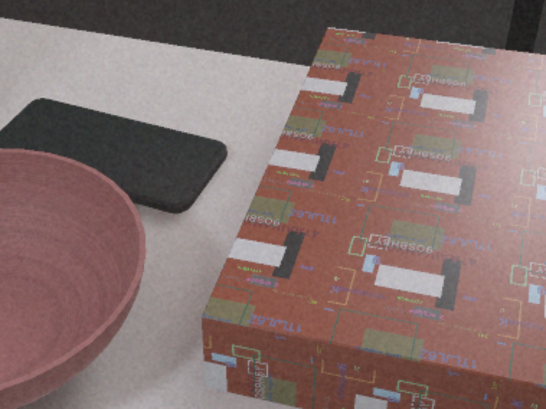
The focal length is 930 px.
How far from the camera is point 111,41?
744 mm

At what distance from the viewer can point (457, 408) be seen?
43.5 centimetres

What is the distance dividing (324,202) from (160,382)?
13.0 cm

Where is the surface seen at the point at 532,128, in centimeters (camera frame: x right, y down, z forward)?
(15.3, -4.5, 56.1)

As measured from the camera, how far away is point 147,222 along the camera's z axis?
0.575 metres

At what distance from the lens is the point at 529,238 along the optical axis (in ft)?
1.595

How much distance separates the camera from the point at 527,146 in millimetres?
548

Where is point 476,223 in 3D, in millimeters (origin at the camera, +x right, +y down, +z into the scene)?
(106, 10, 495)

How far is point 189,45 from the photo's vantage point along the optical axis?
255.5cm

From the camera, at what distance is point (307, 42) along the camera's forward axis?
8.428 ft

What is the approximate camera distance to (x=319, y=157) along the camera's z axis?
0.538 metres

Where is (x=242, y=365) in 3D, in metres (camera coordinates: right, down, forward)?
(-0.015, 0.079, 0.456)

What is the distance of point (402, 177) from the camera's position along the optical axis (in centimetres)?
52.4
